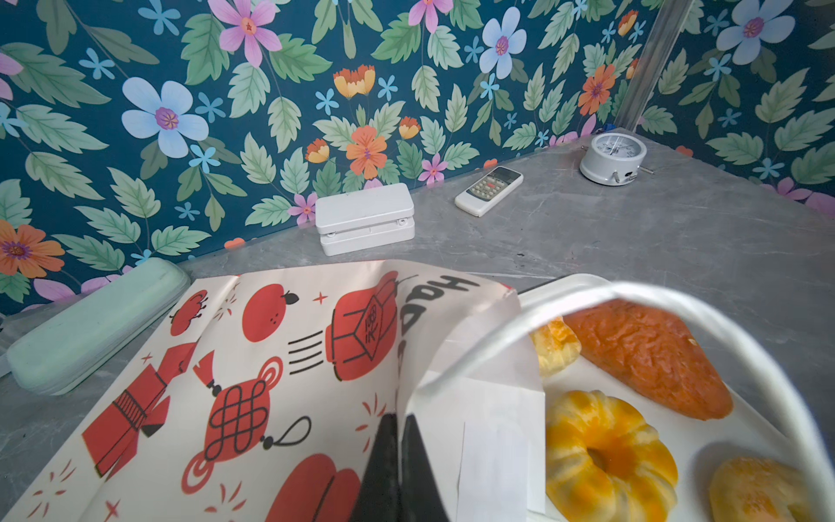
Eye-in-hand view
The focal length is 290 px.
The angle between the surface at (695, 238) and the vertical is 90°.
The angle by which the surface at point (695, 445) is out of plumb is 89°.
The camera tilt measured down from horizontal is 45°.
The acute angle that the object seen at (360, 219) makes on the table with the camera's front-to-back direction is 78°.
